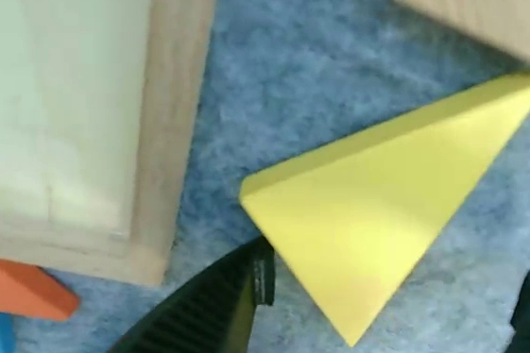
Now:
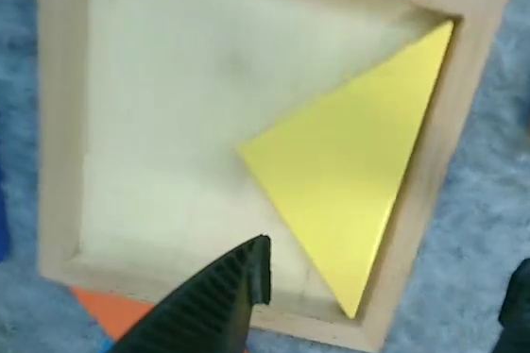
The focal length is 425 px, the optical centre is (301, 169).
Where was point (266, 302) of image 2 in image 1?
moved
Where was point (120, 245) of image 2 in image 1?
out of view
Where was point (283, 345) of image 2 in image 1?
[107, 278]
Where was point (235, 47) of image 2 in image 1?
out of view
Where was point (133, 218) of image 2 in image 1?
out of view
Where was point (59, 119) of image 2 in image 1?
out of view
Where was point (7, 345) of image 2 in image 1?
out of view
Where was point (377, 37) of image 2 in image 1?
out of view
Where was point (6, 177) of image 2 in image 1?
out of view
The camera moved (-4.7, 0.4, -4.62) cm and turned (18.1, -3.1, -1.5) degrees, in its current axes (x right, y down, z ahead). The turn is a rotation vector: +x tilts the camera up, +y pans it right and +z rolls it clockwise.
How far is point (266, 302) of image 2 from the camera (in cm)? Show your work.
Same point in image 1: it moved, so can't triangulate
Estimated depth ≈ 11.1 cm
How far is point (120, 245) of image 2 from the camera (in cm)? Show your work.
Same point in image 1: out of view, so can't triangulate
Estimated depth ≈ 14.7 cm
